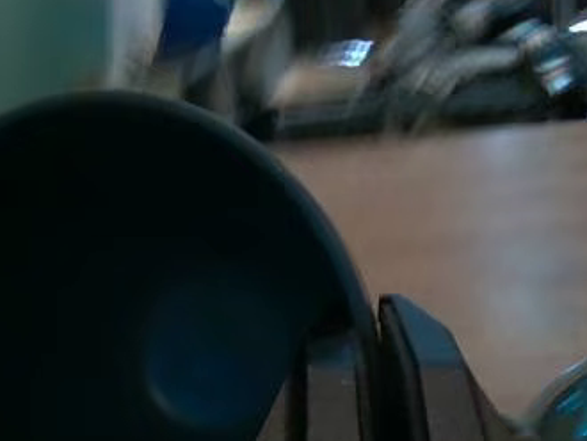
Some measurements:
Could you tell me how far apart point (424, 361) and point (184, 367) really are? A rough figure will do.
8cm
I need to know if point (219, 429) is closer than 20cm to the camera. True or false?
true
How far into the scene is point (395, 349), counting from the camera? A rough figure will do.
9cm
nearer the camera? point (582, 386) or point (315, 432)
point (315, 432)
